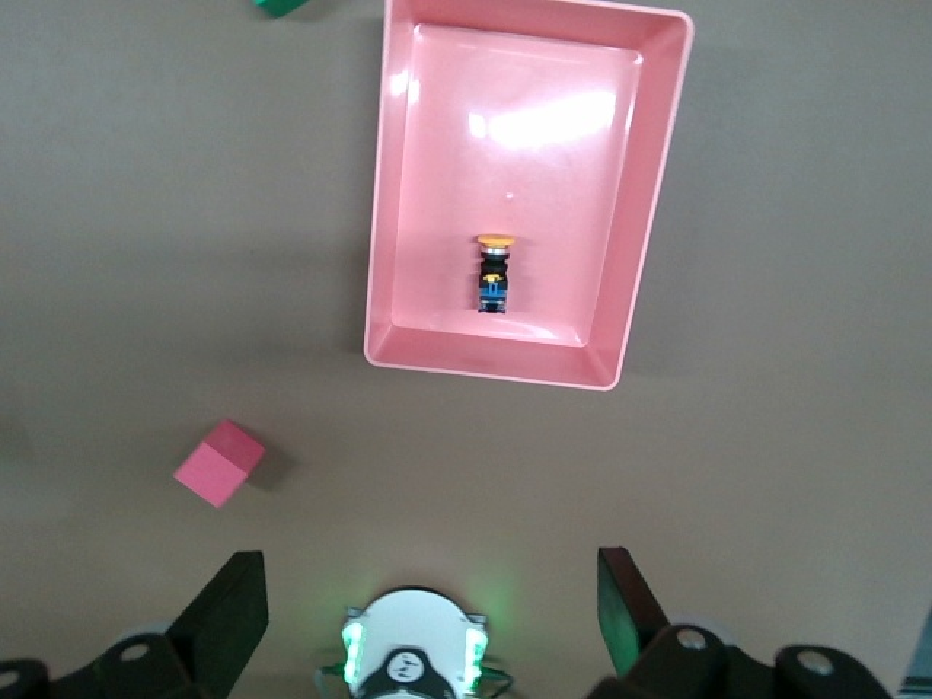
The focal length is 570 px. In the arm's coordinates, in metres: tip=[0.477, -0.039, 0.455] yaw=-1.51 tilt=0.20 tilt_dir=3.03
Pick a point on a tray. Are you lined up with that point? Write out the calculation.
Tray: at (382, 188)
Spot straight below the gripper: (469, 275)
Offset right in the image ≈ -0.077 m
Offset up in the image ≈ 0.092 m
Image right, in the arm's axes = (cos(yaw), sin(yaw)) = (cos(-1.51), sin(-1.51)) = (0.061, -0.998)
Image up, in the arm's axes = (-sin(yaw), cos(yaw)) = (0.998, 0.061)
Move = offset right · image right + offset up · image up = -0.077 · (0.061, -0.998) + 0.092 · (0.998, 0.061) = (0.087, 0.082) m
Goal = tip + move = (0.477, -0.039) + (0.087, 0.082) = (0.564, 0.043) m
Distance to move = √(0.087² + 0.082²) = 0.120 m
Lined up (within 0.02 m)? 0.120 ≥ 0.02, so no
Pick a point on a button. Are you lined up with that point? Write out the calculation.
Button: at (492, 273)
Spot straight below the gripper: (469, 275)
Offset right in the image ≈ 0.025 m
Offset up in the image ≈ 0.010 m
Image right, in the arm's axes = (cos(yaw), sin(yaw)) = (cos(-1.51), sin(-1.51)) = (0.061, -0.998)
Image up, in the arm's axes = (-sin(yaw), cos(yaw)) = (0.998, 0.061)
Move = offset right · image right + offset up · image up = 0.025 · (0.061, -0.998) + 0.010 · (0.998, 0.061) = (0.012, -0.024) m
Goal = tip + move = (0.477, -0.039) + (0.012, -0.024) = (0.489, -0.063) m
Distance to move = √(0.012² + (-0.024)²) = 0.027 m
Lined up (within 0.02 m)? 0.027 ≥ 0.02, so no
